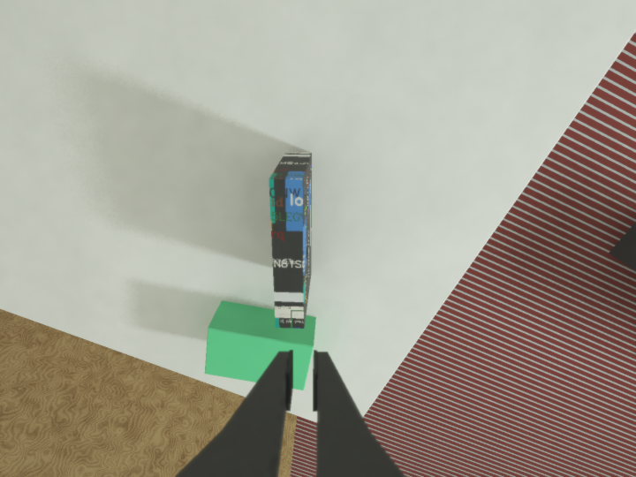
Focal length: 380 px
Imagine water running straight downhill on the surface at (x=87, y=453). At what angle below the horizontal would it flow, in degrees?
90

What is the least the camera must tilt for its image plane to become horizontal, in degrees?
24

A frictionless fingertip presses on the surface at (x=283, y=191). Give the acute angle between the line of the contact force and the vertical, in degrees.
0

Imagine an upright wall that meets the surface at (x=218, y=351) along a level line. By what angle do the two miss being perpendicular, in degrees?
0

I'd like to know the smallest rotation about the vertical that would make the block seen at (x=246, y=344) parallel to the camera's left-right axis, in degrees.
10

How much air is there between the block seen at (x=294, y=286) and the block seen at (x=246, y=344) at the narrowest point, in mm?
48

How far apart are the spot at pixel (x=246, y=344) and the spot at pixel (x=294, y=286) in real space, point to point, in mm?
116

